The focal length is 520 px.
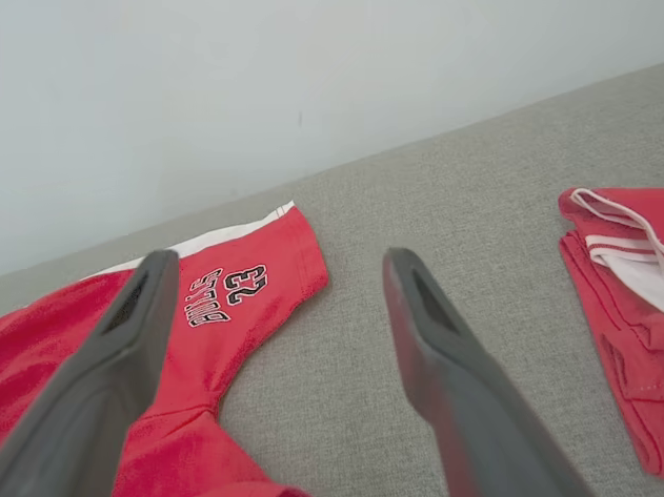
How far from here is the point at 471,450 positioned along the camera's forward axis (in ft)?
0.24

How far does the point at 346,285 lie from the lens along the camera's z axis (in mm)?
329

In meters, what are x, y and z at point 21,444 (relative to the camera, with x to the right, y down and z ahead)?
(-0.039, 0.025, 0.063)

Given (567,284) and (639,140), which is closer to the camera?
(567,284)

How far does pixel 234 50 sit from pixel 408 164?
10.01 inches

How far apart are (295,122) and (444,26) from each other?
196 millimetres

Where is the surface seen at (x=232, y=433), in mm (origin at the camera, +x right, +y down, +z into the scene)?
(-52, 96, 273)

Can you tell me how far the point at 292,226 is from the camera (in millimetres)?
387

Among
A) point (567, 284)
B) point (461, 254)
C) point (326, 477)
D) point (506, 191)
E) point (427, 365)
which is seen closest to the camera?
point (427, 365)

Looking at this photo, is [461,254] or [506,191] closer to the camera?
[461,254]

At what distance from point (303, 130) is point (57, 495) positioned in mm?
578

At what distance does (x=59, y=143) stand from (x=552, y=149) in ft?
1.81

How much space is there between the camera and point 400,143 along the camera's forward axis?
62.6cm

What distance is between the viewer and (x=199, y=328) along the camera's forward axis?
329 millimetres

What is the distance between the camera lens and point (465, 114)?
0.61m

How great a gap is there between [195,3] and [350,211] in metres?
0.30

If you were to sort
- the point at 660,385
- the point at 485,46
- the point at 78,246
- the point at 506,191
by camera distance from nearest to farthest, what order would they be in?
the point at 660,385, the point at 506,191, the point at 485,46, the point at 78,246

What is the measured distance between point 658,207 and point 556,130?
0.15 meters

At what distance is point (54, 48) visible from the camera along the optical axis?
21.15 inches

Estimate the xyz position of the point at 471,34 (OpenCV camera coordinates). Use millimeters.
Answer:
(151, -231, 550)

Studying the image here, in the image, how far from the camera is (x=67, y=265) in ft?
1.58

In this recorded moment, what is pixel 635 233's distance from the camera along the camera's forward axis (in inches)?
10.60

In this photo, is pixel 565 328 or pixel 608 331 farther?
pixel 565 328
